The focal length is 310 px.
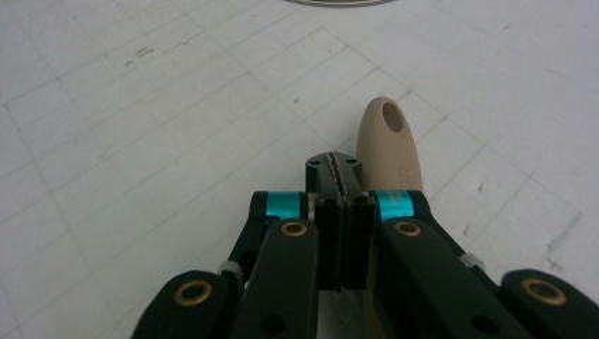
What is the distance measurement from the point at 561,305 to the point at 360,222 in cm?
3.9

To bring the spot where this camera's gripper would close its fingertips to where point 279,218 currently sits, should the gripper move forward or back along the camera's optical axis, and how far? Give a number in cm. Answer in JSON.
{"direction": "back", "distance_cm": 3.2}

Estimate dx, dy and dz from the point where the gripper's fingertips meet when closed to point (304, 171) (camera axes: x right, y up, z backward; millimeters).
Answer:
(-7, 6, -6)

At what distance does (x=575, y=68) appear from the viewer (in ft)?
0.47

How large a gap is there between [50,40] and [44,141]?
6.7 centimetres

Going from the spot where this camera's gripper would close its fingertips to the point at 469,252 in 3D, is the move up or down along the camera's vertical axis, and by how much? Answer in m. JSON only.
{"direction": "down", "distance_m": 0.022}

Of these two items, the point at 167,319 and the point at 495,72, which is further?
the point at 495,72

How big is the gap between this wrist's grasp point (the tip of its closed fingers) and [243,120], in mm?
46

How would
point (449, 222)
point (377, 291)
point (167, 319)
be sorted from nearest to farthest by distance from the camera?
point (167, 319) < point (377, 291) < point (449, 222)

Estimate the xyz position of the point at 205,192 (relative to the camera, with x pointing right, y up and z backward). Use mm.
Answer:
(-35, -9, -115)

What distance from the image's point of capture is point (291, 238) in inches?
2.60

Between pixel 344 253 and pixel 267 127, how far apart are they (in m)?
0.07

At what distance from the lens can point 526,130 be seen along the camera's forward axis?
0.414 ft

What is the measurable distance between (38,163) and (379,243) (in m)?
0.14

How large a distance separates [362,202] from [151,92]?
11.3cm

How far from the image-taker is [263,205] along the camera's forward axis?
0.08 metres

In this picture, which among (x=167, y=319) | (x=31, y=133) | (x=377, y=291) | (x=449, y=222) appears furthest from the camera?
(x=31, y=133)

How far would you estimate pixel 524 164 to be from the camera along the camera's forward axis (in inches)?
4.67

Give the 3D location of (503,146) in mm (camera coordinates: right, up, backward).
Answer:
(82, 9, -123)

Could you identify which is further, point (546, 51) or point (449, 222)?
point (546, 51)

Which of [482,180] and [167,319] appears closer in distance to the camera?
[167,319]

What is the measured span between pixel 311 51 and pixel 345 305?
0.12 m

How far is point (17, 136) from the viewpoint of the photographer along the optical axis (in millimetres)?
129

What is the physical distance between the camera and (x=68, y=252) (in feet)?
0.35

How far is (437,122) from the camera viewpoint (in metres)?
0.13

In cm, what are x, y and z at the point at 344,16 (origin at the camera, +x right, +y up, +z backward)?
(2.4, 8.1, -16.3)

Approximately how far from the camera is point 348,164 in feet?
0.31
